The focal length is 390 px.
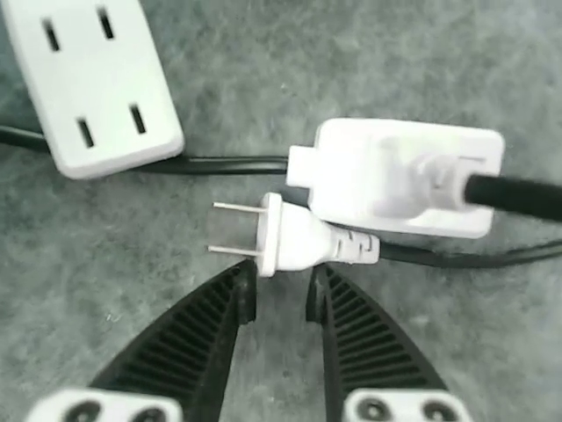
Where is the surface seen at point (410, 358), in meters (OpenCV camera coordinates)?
(0.027, 0.033, 0.089)

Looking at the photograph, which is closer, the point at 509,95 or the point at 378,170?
the point at 378,170

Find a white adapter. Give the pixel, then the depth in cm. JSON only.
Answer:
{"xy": [404, 180], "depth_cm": 9.5}

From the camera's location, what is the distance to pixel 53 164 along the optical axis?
114 millimetres

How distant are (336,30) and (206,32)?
0.04 m

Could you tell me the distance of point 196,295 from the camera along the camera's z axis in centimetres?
10.6

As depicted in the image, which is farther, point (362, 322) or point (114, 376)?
point (362, 322)

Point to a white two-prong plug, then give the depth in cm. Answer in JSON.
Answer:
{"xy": [295, 244], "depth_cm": 11.1}

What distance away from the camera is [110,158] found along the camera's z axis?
9.3cm

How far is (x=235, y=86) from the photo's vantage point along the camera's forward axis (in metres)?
0.11

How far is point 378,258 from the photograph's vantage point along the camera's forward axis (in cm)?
12.8

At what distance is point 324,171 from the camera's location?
4.09 inches

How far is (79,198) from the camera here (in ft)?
0.38

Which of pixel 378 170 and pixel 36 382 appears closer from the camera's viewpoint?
pixel 378 170

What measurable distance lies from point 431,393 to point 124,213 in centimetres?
9.4

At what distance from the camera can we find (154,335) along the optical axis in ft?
0.30

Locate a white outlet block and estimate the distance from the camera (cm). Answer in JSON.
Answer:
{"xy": [92, 80], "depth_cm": 9.1}

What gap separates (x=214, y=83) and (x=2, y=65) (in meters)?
0.06

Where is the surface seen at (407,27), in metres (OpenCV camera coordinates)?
(0.034, -0.053, 0.115)

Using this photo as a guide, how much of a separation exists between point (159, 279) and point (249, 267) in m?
0.03
